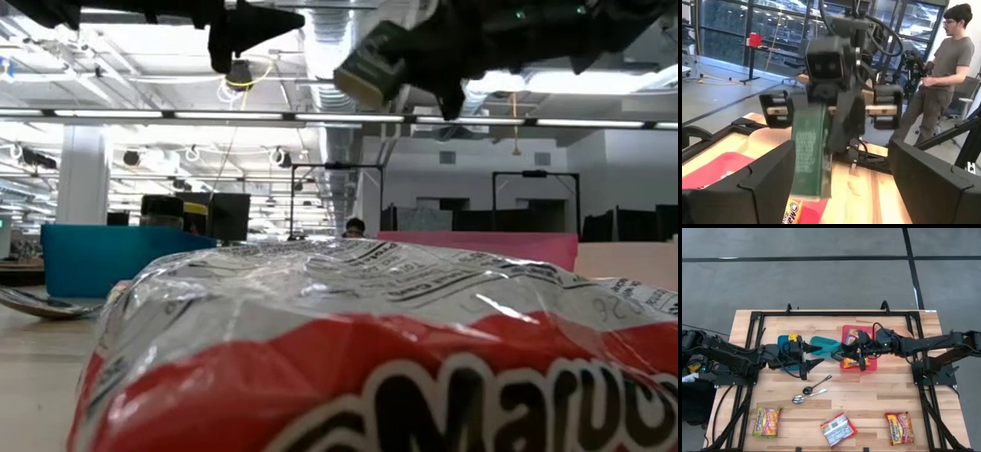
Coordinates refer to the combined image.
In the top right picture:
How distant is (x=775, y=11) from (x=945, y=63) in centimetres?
354.4

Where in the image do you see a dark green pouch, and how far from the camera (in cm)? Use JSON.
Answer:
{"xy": [810, 153], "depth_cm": 16.6}

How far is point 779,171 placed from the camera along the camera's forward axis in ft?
0.254

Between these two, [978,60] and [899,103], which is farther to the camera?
[978,60]

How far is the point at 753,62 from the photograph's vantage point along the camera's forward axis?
4.631 m

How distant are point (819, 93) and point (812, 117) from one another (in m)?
0.092

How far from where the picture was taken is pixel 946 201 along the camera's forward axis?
65 millimetres

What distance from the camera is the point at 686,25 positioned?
12.327ft

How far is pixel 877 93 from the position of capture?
0.244m

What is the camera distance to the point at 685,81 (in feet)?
12.503

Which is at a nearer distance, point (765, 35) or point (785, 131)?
point (785, 131)

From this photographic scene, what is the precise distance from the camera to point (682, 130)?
56.0 centimetres

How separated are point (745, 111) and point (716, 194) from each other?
3301 mm

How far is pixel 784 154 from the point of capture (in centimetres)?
8.5

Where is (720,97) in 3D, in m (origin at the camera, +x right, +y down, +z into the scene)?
(-1.924, -0.253, 3.434)

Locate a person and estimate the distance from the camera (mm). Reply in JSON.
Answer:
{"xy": [941, 69], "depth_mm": 2076}

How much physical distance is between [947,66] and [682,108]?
3.335 m

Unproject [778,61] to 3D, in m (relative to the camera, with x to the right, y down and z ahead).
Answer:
(-1.187, -1.128, 4.527)

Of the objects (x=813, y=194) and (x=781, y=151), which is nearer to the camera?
(x=781, y=151)
